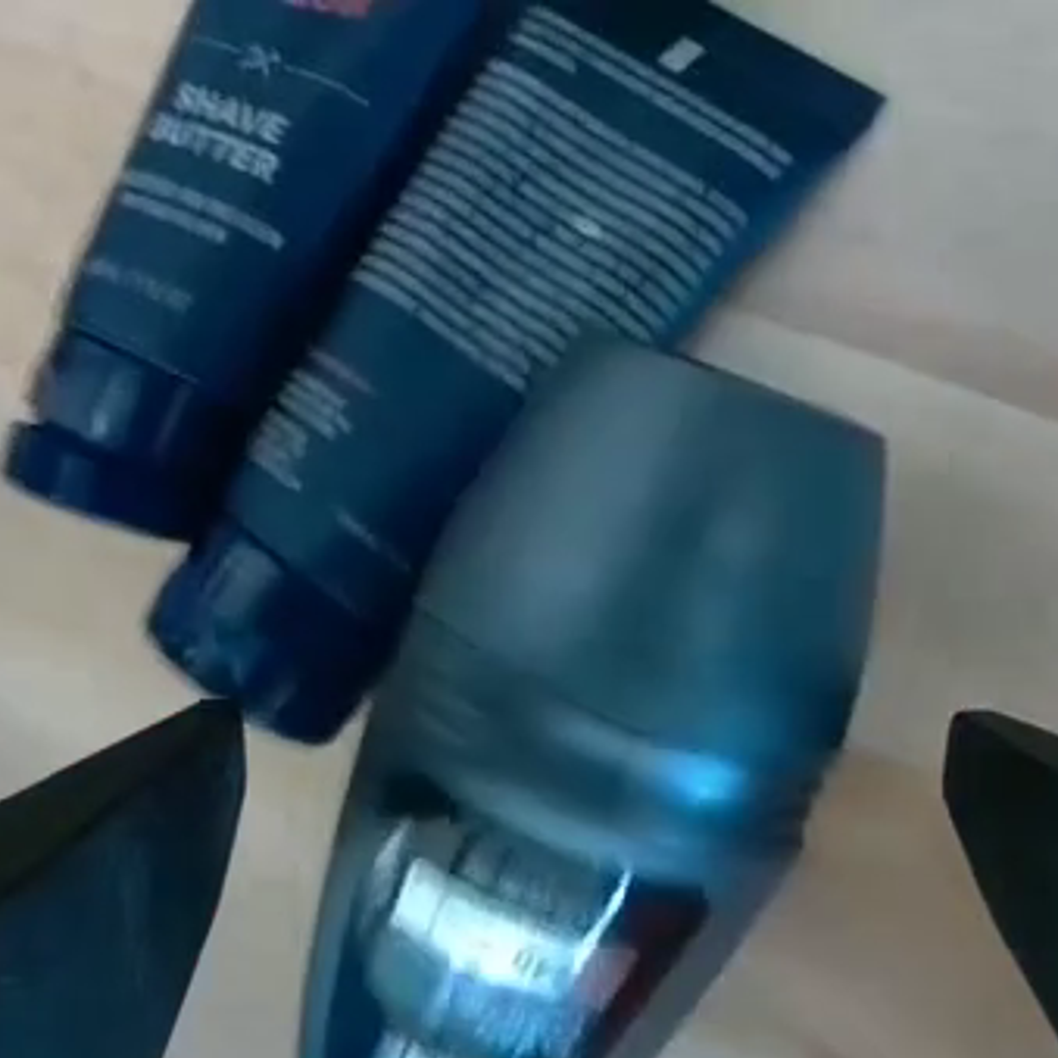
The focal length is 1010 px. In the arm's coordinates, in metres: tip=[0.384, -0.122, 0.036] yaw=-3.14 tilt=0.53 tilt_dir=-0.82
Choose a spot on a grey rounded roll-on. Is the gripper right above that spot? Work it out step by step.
Grey rounded roll-on: at (641, 594)
Going straight down, the gripper lands at: (601, 748)
Offset right in the picture ≈ 0.009 m
Offset up in the picture ≈ 0.016 m
Picture right, in the arm's axes = (cos(yaw), sin(yaw)) = (cos(-3.14), sin(-3.14)) = (-1.000, -0.002)
Picture up, in the arm's axes = (-sin(yaw), cos(yaw)) = (0.002, -1.000)
Move = offset right * picture right + offset up * picture up = 0.009 * (-1.000, -0.002) + 0.016 * (0.002, -1.000) = (-0.009, -0.016) m
Target = tip + move = (0.384, -0.122) + (-0.009, -0.016) = (0.375, -0.138) m
Length of the move = sqrt((-0.009)^2 + (-0.016)^2) = 0.018 m
Lined up (within 0.02 m)? 0.018 < 0.02, so yes
